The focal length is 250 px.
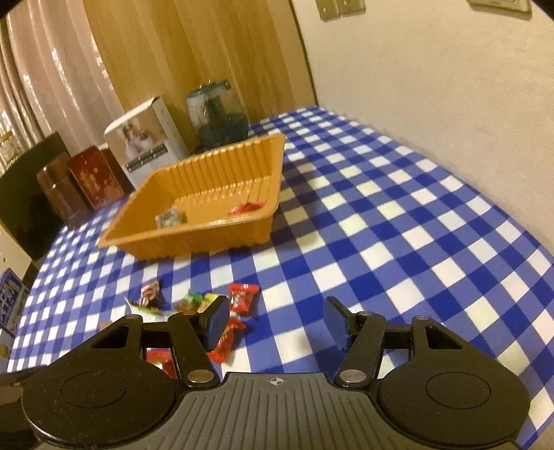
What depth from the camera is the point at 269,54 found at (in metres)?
0.56

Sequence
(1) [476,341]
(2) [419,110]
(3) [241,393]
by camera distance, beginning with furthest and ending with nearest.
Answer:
(2) [419,110] > (1) [476,341] > (3) [241,393]

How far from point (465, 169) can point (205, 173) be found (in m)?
0.43

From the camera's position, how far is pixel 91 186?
53.1 centimetres

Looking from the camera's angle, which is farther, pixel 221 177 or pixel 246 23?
pixel 246 23

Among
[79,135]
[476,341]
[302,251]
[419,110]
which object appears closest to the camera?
[476,341]

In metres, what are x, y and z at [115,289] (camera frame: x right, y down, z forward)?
(-0.248, 0.076, 0.337)

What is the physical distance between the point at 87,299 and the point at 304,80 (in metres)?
0.74

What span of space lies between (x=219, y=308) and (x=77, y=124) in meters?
1.74

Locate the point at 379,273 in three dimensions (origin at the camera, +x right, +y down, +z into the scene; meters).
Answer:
(0.101, 0.034, 0.240)

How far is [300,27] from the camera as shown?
1.730ft

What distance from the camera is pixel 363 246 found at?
272 millimetres

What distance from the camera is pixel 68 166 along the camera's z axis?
47.4cm

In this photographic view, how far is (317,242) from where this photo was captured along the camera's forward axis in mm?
296

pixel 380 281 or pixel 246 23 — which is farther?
pixel 246 23

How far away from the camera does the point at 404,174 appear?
1.124 feet

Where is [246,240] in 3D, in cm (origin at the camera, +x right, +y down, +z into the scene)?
(-3.6, 0.1, 31.0)

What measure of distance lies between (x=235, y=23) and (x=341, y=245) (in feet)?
2.03

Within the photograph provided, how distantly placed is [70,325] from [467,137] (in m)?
0.65

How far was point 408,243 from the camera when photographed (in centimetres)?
25.6

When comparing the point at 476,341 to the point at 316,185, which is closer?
the point at 476,341

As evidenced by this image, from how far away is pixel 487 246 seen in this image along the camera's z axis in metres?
0.21

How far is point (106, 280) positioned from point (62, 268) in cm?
20.8
